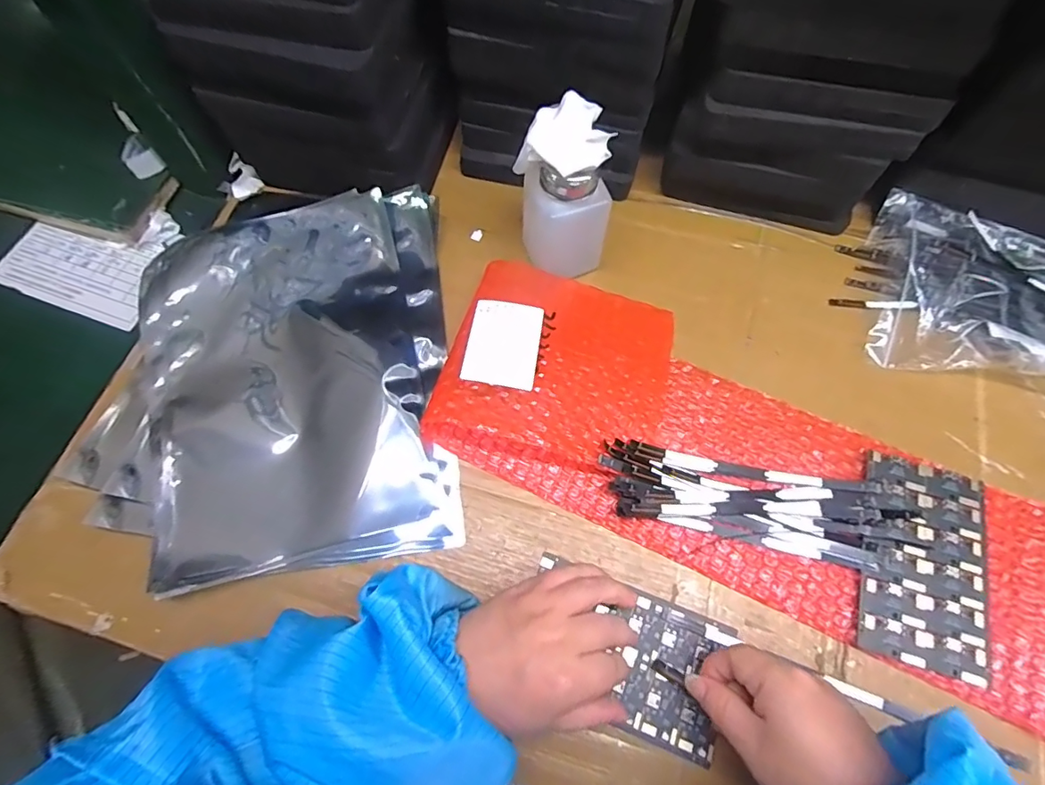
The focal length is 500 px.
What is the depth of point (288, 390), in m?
0.365
